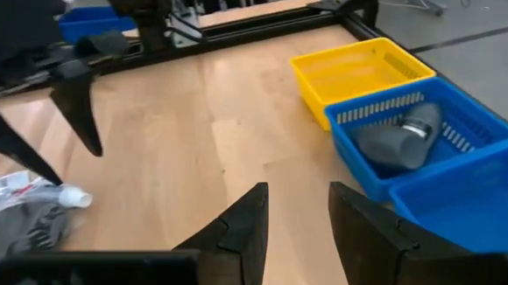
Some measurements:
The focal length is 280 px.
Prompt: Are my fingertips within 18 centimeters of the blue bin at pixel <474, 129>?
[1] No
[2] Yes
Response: [1] No

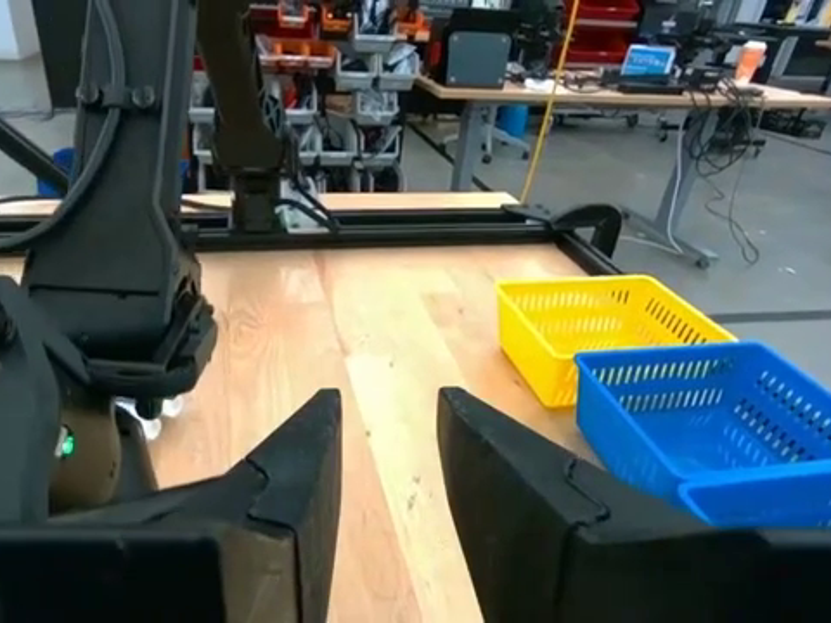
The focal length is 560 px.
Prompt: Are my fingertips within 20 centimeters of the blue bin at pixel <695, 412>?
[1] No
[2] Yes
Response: [1] No

